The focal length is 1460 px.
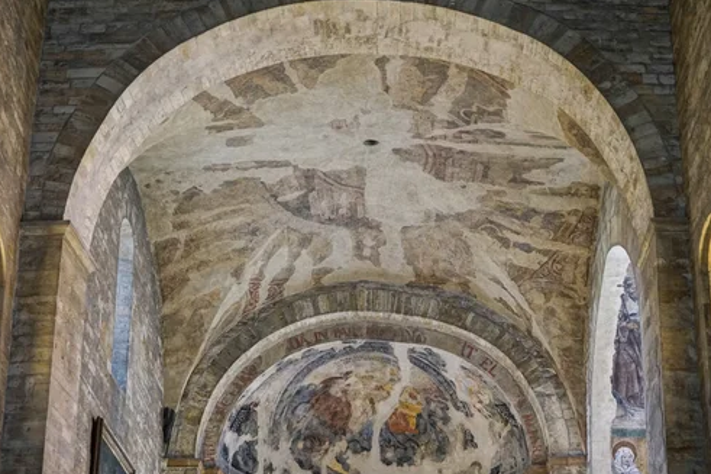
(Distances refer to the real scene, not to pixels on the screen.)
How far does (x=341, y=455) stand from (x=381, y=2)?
9.90 m

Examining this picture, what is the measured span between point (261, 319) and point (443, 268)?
2.30 m

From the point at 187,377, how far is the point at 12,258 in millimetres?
6453

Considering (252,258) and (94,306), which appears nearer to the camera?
(94,306)

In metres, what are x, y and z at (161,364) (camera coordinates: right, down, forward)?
(-2.22, 1.46, 16.70)

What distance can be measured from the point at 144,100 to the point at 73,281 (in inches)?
67.0

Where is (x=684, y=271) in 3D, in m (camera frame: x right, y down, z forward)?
(2.40, 0.25, 10.62)

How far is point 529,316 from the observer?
16899 mm

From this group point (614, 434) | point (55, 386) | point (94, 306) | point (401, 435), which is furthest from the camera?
point (401, 435)

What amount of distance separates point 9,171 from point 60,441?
199cm

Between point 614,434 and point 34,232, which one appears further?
point 614,434

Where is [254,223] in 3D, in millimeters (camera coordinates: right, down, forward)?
(-1138, -146, 16394)

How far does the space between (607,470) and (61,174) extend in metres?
7.66

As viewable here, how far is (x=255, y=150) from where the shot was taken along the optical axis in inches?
586

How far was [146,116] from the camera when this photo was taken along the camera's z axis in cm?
1210

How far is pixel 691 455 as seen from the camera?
1006 cm

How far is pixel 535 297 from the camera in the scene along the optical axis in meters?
16.6

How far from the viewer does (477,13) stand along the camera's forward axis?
11.7 meters

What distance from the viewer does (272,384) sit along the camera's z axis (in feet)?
62.4

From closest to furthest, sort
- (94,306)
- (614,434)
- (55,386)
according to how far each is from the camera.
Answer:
(55,386) → (94,306) → (614,434)

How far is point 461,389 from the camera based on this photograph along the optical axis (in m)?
19.1

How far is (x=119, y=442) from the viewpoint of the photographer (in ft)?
45.8

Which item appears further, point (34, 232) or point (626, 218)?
point (626, 218)
